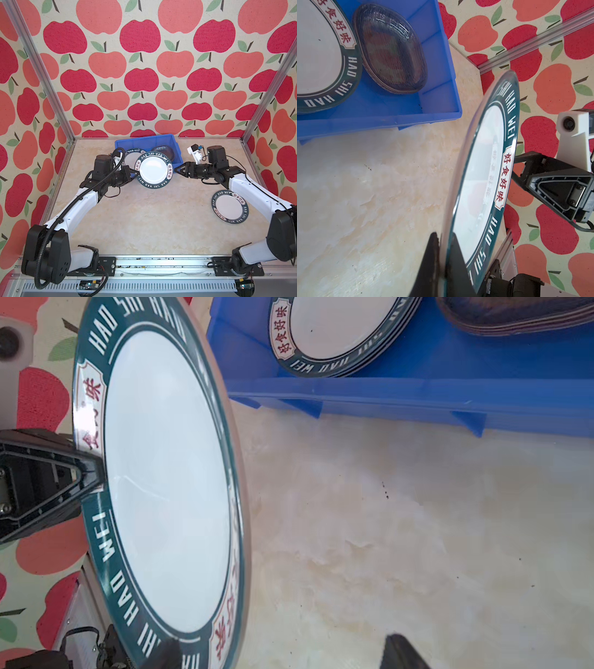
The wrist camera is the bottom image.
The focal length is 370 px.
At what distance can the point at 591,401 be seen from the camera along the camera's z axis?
0.143 m

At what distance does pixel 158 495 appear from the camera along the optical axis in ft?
0.575

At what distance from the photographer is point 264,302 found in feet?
1.289

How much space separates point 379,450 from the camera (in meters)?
0.316

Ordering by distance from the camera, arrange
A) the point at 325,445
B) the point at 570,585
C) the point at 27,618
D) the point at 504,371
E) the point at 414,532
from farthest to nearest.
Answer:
the point at 27,618 > the point at 325,445 > the point at 414,532 > the point at 504,371 > the point at 570,585

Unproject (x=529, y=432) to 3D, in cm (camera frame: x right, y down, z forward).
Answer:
(14.7, -3.1, 24.0)

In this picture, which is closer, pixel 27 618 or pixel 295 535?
pixel 295 535

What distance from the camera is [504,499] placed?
0.247 meters

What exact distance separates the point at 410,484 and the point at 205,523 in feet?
0.632

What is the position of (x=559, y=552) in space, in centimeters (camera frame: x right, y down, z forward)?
(15.1, 3.6, 22.3)

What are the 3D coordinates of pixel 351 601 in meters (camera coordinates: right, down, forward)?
(0.044, 0.088, 0.312)

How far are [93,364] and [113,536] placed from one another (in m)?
0.096

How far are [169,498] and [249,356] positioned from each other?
26.2cm

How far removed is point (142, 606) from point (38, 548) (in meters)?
0.645

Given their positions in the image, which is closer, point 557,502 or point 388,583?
point 557,502

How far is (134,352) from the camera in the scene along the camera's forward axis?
164 millimetres

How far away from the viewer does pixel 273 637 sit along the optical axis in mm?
363

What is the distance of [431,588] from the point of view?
0.270 meters

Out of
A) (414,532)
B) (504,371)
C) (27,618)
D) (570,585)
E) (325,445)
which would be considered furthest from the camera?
(27,618)

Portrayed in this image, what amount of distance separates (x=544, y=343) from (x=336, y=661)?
26.5 centimetres

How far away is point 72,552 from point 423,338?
754mm

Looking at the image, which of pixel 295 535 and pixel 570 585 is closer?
pixel 570 585

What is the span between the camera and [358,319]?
12.73 inches
